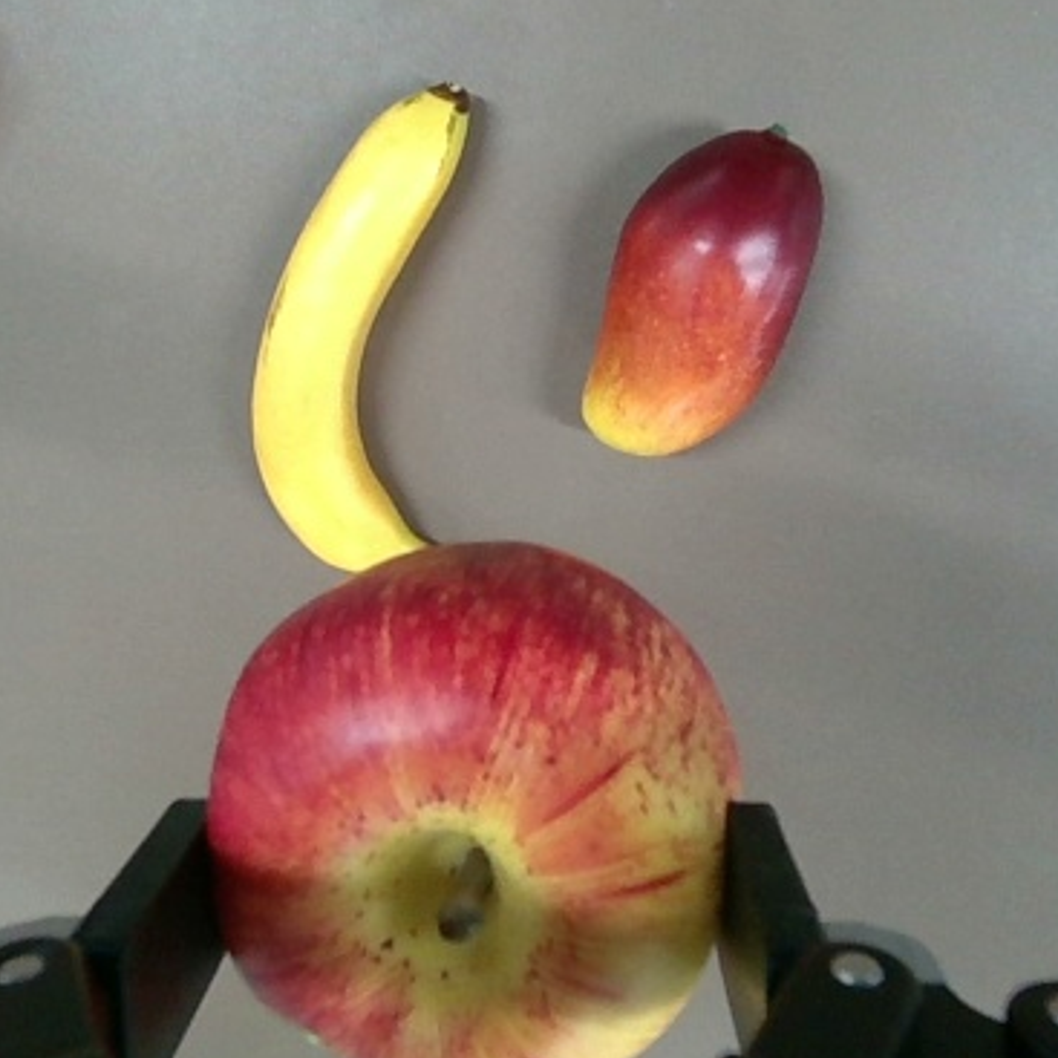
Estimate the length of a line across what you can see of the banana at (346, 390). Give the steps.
Physical span: about 16.5 cm
Edge pixels: (328, 564), (375, 120)
Span in the image = sqrt((375 - 328)^2 + (564 - 120)^2) = 446 px
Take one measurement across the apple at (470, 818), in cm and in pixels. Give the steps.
Physical span: about 6.4 cm
Edge pixels: (211, 781), (719, 855)
Span in the image = sqrt((719 - 211)^2 + (855 - 781)^2) = 513 px
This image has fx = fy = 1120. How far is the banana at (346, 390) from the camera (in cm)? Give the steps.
Depth = focal length * physical span / span in the image = 1120 * 16.5 / 446 = 41.4 cm
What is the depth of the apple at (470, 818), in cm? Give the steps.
Depth = focal length * physical span / span in the image = 1120 * 6.4 / 513 = 14.0 cm
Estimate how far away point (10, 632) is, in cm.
47.9
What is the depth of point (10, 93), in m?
0.423
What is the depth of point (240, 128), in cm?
42.2
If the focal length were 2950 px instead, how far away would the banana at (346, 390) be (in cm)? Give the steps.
Depth = focal length * physical span / span in the image = 2950 * 16.5 / 446 = 109.1 cm
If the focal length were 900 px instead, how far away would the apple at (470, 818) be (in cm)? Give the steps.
Depth = focal length * physical span / span in the image = 900 * 6.4 / 513 = 11.2 cm
